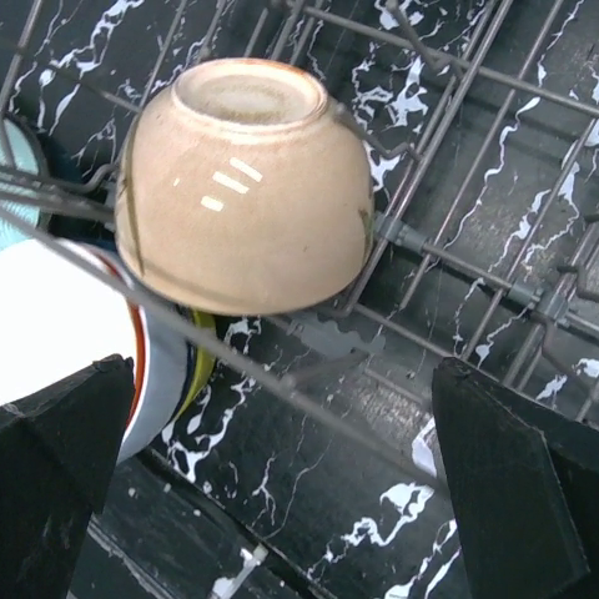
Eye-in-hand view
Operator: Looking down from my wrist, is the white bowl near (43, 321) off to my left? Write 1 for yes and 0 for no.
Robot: 1
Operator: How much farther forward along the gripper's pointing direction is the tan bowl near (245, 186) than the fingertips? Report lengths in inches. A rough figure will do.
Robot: About 3 in along the axis.
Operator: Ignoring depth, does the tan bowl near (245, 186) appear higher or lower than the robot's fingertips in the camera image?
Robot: In the camera image, the tan bowl near (245, 186) appears higher than the robot's fingertips.
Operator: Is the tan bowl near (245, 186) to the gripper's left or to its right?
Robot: For the tan bowl near (245, 186), it's left.
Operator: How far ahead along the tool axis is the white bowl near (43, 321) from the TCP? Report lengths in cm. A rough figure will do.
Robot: It's 8 cm.
